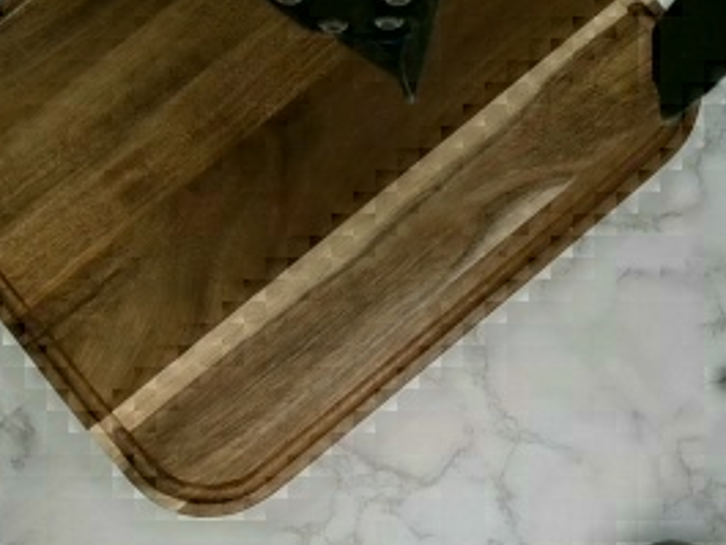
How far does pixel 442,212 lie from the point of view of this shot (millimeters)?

467 millimeters

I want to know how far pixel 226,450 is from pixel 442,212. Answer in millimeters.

175 millimeters

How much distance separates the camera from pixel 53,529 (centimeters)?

46.9 centimeters

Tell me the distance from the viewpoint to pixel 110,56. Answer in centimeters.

48.8 centimeters

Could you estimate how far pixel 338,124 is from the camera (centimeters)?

47.5 centimeters

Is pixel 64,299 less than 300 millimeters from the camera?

No

